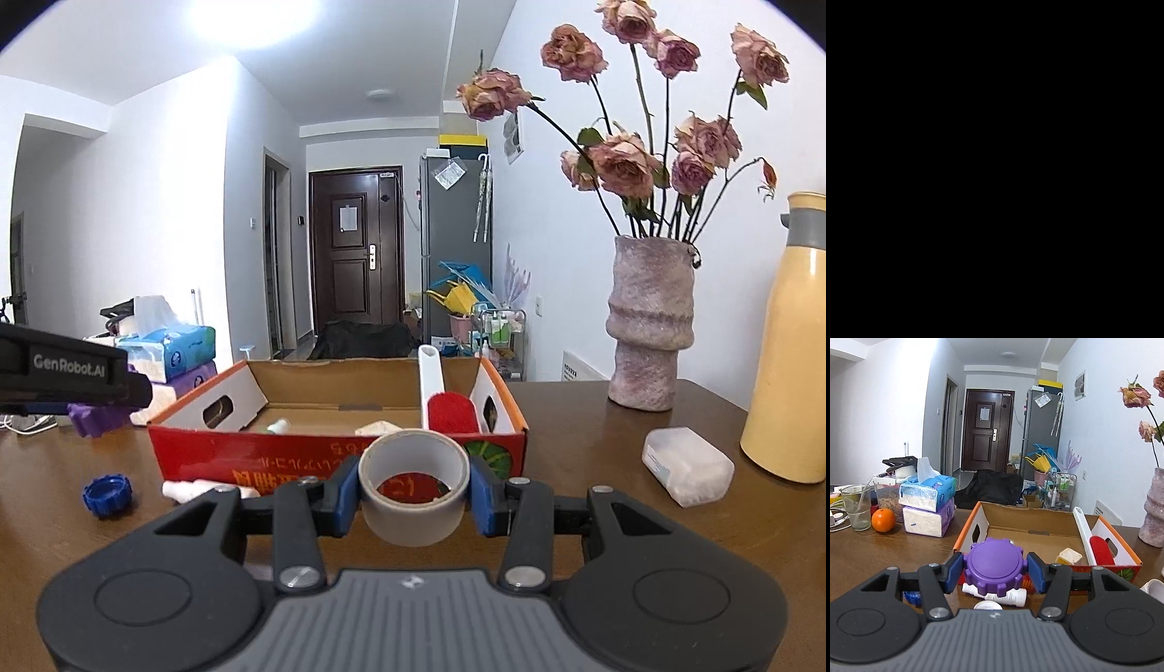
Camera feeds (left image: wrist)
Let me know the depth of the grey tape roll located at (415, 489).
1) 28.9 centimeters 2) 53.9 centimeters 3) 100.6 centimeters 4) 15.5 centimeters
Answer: 1
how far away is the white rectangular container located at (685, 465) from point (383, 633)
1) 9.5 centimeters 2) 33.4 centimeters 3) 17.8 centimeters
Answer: 2
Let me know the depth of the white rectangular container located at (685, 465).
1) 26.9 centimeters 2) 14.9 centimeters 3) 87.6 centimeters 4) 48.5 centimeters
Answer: 1
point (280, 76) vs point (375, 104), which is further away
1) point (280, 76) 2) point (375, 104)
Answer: 2
